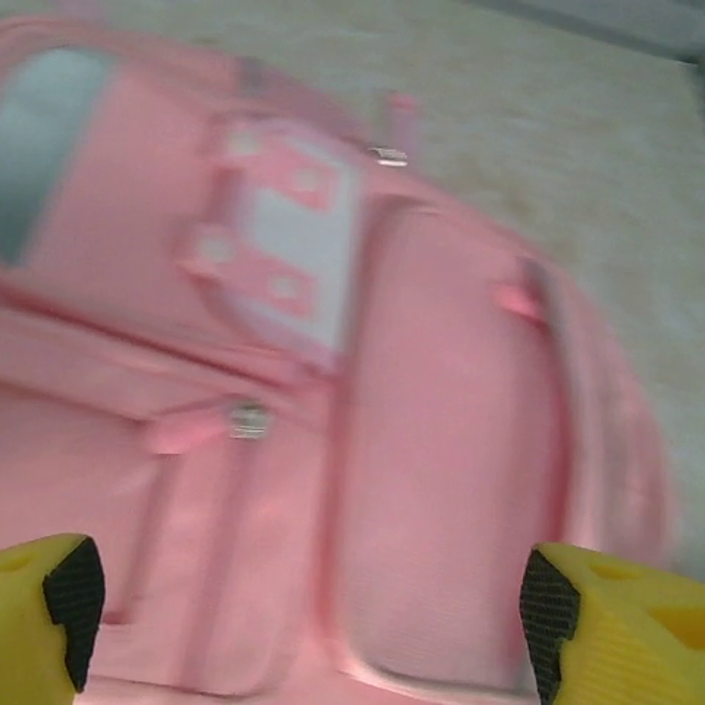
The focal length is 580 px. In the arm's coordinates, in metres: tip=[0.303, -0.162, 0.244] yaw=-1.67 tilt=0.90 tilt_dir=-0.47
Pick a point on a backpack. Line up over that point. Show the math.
Backpack: pixel (175, 319)
Where the gripper would land: (161, 570)
Gap right in the image: about -0.005 m, ignoring height (the point only appears right of the landing spot because of the viewpoint)
Gap up in the image: about 0.092 m
Image right, in the arm's axes = (cos(yaw), sin(yaw)) = (cos(-1.67), sin(-1.67)) = (-0.099, -0.995)
Image up, in the arm's axes = (-sin(yaw), cos(yaw)) = (0.995, -0.099)
Move = gap right * image right + gap up * image up = -0.005 * (-0.099, -0.995) + 0.092 * (0.995, -0.099) = (0.092, -0.004) m
Goal = tip + move = (0.303, -0.162) + (0.092, -0.004) = (0.395, -0.166) m
Distance to move = sqrt(0.092^2 + (-0.004)^2) = 0.092 m
Lined up to begin with (within 0.02 m)? 0.092 >= 0.02, so no
